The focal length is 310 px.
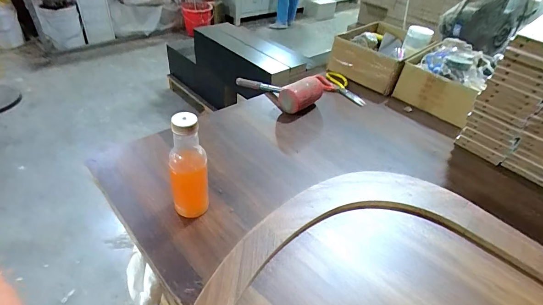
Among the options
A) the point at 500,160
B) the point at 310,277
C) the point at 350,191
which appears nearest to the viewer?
the point at 310,277

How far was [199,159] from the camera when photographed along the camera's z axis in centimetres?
52.0

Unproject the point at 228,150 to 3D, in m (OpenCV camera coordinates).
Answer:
(-0.106, -0.004, 0.762)

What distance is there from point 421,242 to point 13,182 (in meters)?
1.999

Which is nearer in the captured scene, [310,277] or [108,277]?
[310,277]

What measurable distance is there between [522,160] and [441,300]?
51.1 centimetres

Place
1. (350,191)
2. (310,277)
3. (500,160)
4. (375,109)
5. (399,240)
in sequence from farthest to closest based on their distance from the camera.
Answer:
(375,109), (500,160), (350,191), (399,240), (310,277)

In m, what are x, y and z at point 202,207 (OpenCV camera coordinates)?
(-0.128, 0.102, 0.568)

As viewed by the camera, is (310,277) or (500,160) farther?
(500,160)

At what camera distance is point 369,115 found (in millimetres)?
854

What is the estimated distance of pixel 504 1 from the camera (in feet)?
3.575

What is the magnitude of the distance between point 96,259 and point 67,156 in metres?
0.753

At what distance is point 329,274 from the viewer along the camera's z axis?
427 mm

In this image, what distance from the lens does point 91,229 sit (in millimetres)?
1448

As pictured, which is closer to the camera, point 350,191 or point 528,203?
point 350,191

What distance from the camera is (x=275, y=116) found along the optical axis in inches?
33.54

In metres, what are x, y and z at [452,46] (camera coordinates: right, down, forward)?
(0.530, -0.311, 0.901)

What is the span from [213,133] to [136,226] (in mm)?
305

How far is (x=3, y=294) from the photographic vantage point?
32.0cm

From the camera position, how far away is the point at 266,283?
406mm

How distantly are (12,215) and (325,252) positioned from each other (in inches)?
68.19

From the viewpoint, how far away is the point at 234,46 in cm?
183.3

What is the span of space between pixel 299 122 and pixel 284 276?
49.9cm
